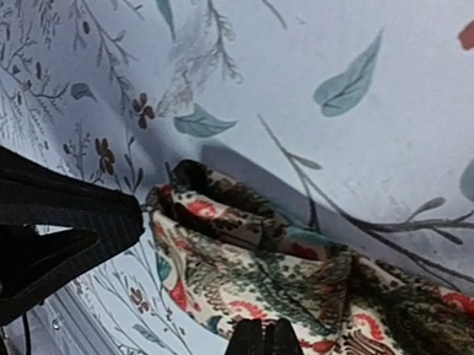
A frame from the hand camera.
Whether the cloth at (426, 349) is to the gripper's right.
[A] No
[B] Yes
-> [B]
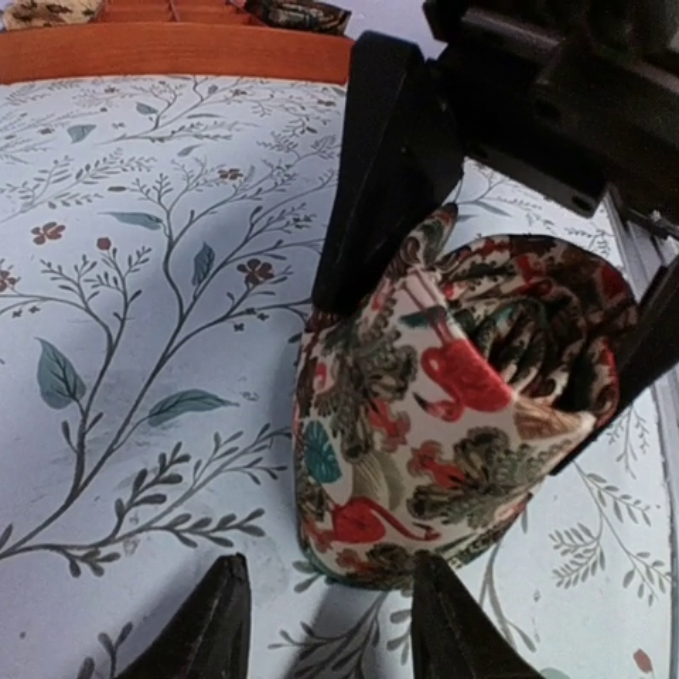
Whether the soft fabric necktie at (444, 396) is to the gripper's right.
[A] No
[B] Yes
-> [B]
